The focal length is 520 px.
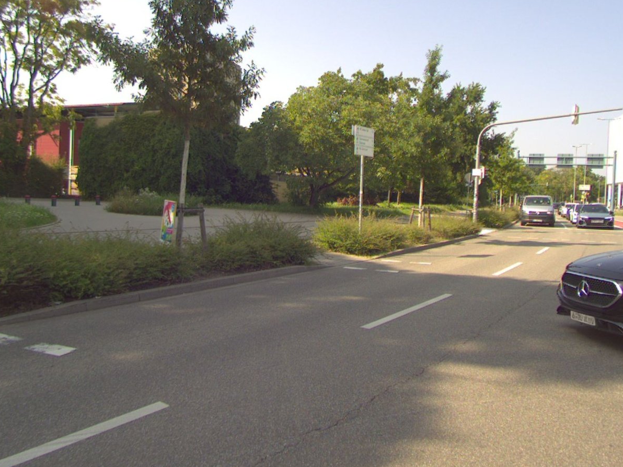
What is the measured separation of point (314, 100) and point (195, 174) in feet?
29.4

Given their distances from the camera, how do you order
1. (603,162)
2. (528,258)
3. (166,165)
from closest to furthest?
(528,258) < (166,165) < (603,162)

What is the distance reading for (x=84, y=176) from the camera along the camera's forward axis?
33.5 m

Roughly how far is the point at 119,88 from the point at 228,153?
29.1 meters

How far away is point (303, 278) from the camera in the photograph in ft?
31.2

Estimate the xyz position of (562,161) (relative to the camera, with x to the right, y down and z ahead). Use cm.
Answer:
(3167, -889, 6948)

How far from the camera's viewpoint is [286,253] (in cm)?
1079

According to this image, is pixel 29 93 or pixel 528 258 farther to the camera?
pixel 29 93

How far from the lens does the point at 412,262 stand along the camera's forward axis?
12529 millimetres

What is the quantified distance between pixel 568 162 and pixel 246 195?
48.9 m

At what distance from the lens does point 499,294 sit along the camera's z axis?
28.3 feet

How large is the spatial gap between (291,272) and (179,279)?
262cm

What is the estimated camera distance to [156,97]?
26.9ft

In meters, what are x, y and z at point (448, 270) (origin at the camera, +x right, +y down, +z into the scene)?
(2.83, 0.74, 11.27)

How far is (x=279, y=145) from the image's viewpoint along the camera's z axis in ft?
89.2

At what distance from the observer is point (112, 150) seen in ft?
110

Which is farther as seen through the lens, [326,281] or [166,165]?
[166,165]

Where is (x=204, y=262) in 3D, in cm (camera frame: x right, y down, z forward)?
(-195, 51, 926)

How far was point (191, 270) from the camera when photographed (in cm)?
862

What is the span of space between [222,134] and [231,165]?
2.68 m

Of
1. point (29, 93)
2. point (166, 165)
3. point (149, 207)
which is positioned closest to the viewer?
point (149, 207)

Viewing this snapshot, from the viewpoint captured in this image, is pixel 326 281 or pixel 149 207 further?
pixel 149 207

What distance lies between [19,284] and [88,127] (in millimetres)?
31277
